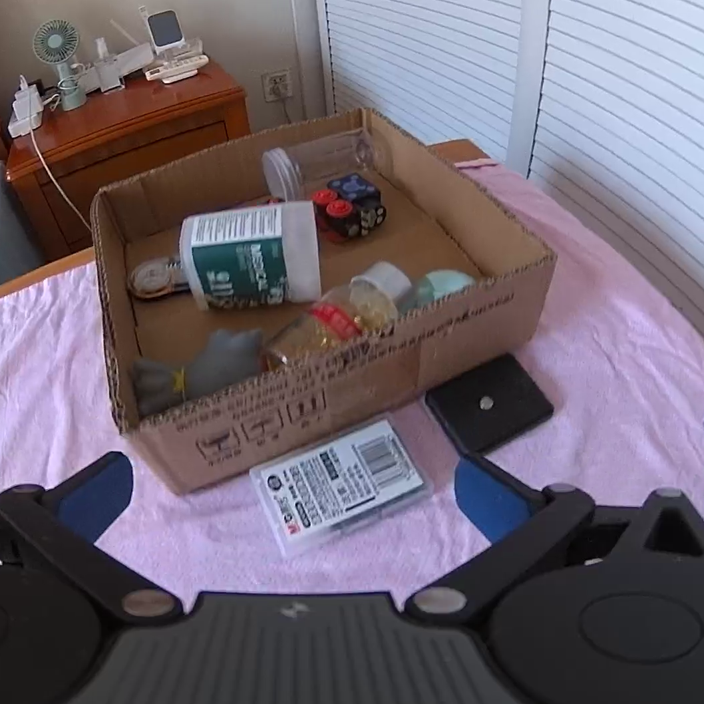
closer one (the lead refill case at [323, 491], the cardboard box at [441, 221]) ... the lead refill case
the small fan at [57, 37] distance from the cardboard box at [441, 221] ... 92.2 centimeters
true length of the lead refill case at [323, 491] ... 8.3 centimeters
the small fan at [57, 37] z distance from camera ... 80.9 centimeters
